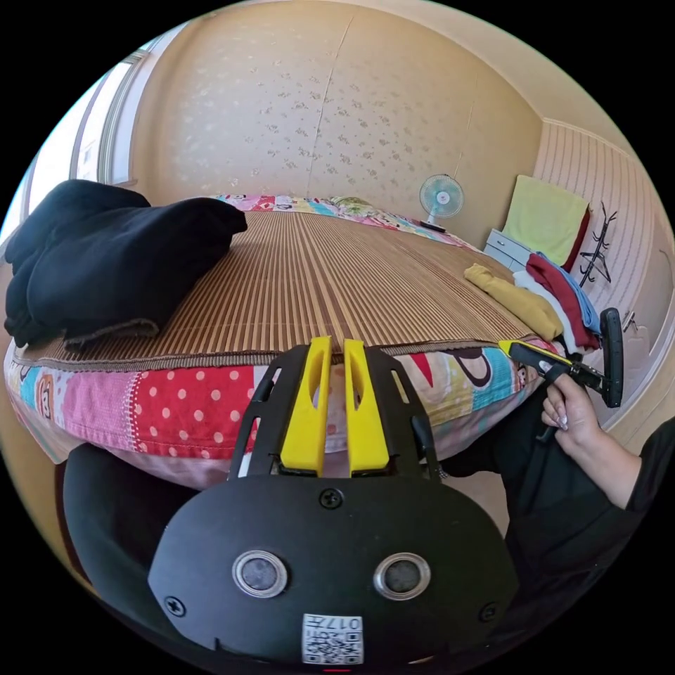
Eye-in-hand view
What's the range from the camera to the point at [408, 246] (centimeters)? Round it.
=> 77 centimeters
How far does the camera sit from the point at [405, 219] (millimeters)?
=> 1535 millimeters
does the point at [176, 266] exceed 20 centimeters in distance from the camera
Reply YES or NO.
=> YES
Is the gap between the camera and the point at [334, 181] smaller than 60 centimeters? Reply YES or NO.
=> NO
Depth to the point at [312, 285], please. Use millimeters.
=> 343 millimeters
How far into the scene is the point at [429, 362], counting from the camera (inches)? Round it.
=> 10 inches
